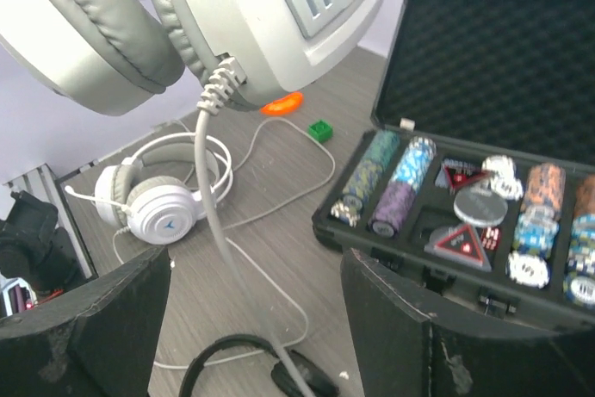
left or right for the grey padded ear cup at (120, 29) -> left
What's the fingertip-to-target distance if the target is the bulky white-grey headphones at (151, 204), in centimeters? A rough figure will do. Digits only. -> 38
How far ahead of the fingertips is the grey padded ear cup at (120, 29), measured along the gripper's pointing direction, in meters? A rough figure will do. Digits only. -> 0.04
